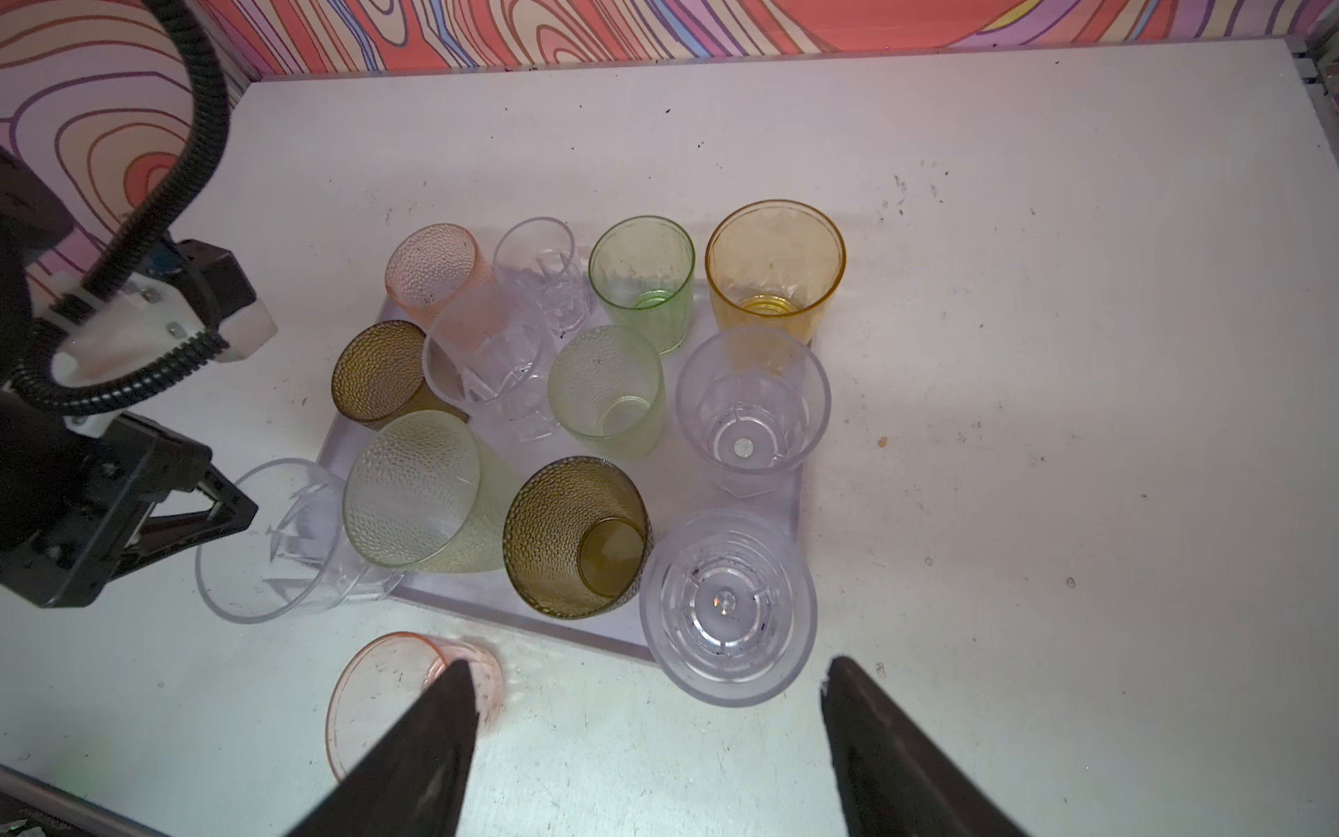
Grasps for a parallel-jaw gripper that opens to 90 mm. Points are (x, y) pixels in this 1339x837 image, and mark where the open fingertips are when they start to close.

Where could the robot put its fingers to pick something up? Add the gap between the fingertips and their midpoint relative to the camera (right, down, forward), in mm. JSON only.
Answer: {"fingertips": [[630, 663], [685, 493]], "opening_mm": 87, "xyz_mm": [8, 79, 253]}

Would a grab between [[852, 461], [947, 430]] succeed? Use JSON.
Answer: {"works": false, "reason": "misses"}

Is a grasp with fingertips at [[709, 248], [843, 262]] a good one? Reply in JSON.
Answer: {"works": false, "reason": "off_balance"}

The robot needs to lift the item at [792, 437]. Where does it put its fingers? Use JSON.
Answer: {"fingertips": [[697, 308], [839, 321]]}

